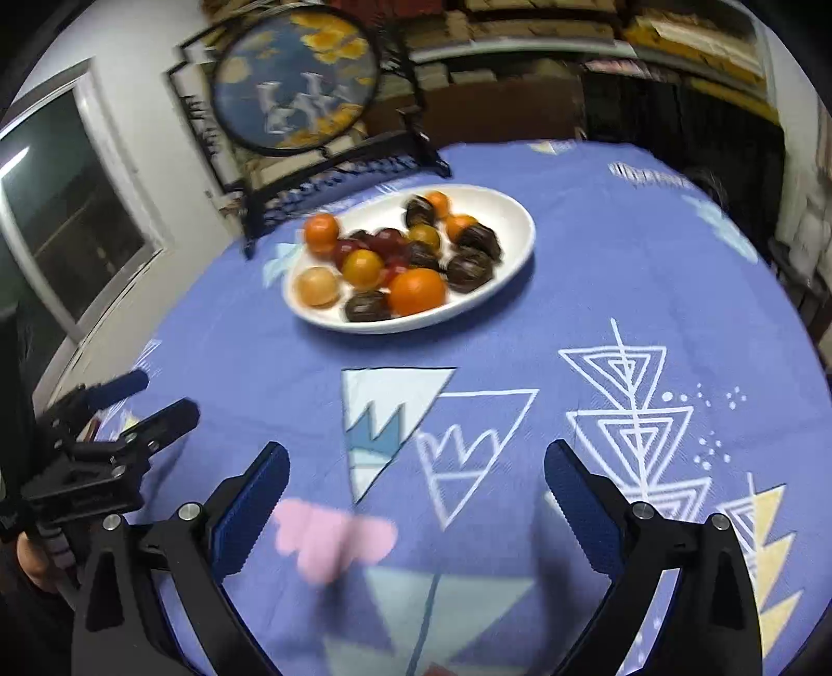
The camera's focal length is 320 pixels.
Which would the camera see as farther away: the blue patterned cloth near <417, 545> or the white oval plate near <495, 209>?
The white oval plate
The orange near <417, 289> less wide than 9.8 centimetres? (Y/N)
Y
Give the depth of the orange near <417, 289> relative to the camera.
22.4 centimetres
